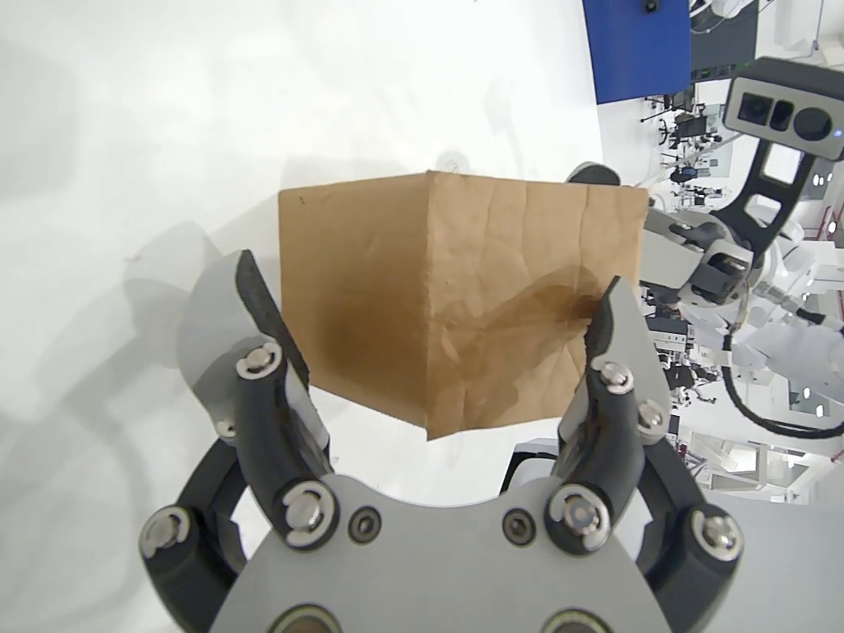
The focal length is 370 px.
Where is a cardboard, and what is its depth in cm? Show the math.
Position in the image: (441, 301)
Endpoints: (445, 434), (465, 175)
Span in pixels = √((465 − 445)² + (434 − 175)²) = 260 px
Real span ≈ 7.7 cm
Distance from the camera = focal length × real span ÷ span in pixels = 370 × 7.7 ÷ 260 = 11.0 cm
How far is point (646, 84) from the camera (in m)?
0.556
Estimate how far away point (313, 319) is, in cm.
13.4
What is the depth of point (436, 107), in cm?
23.0
